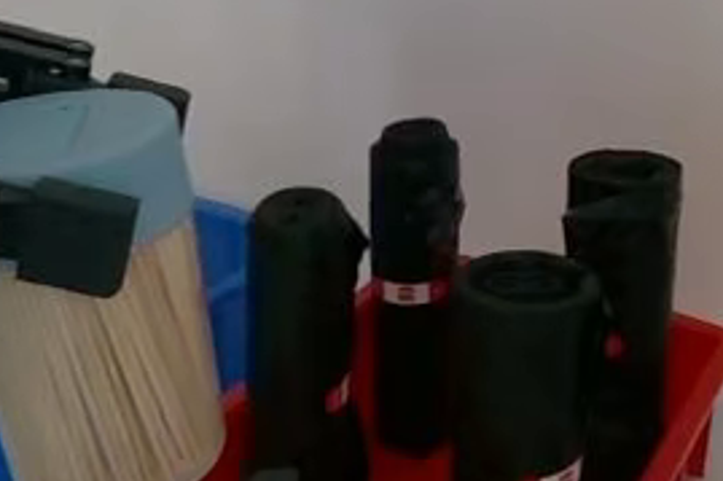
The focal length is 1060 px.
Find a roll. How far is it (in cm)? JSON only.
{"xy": [530, 321], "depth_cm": 32.7}
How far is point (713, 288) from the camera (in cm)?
60.3
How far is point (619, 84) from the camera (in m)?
0.582
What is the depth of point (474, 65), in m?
0.622
